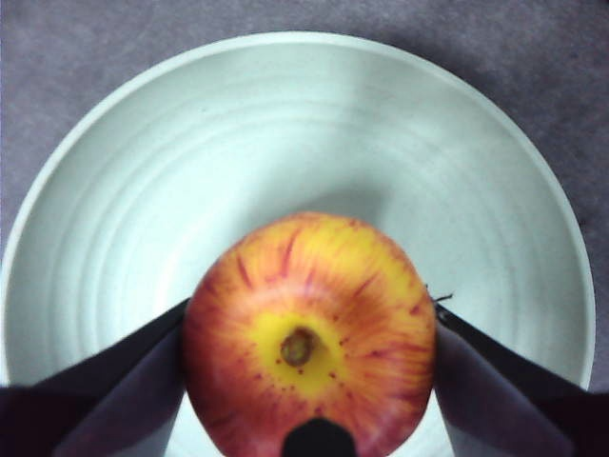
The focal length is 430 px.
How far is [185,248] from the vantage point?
6.41 inches

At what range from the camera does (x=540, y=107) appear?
6.58 inches

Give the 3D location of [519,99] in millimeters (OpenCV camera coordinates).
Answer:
(80, -49, 167)

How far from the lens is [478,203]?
16.5cm

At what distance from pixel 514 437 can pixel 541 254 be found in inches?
3.68

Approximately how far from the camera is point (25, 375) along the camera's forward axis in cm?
14.7

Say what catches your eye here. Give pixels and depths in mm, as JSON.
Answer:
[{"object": "apple", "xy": [309, 352], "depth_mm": 99}, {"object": "plate", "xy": [285, 143], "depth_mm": 162}]

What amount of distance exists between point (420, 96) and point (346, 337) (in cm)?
9.3

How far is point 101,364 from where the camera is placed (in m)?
0.089

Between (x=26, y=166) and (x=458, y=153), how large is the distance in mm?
161

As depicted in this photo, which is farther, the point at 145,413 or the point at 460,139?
the point at 460,139

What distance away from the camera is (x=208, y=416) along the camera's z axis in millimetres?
103

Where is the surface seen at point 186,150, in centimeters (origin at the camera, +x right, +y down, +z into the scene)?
(-4.5, -2.7, 15.4)

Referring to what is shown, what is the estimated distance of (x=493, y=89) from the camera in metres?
0.166

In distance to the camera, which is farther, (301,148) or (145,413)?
(301,148)

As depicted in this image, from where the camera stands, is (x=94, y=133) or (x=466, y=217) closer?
(x=94, y=133)

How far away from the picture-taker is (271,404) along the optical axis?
97 mm

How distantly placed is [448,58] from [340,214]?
0.072 metres
